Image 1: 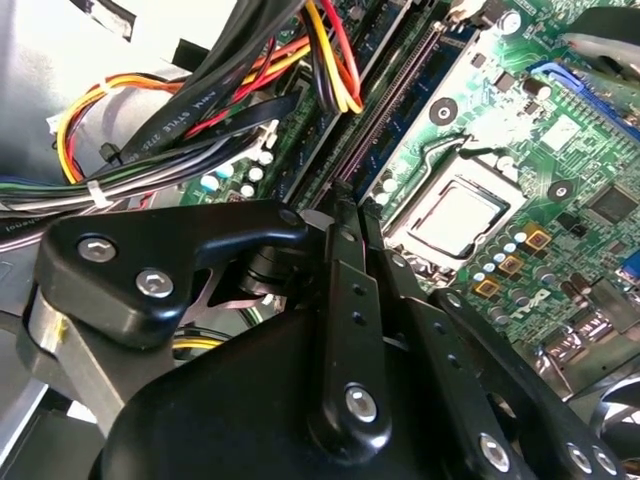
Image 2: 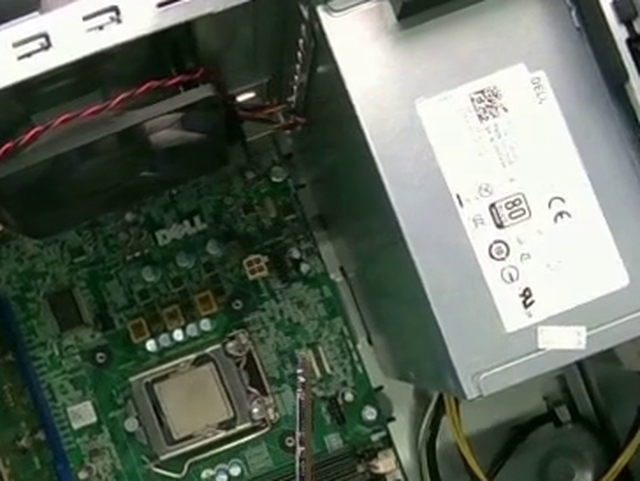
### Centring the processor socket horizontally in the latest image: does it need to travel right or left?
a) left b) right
b)

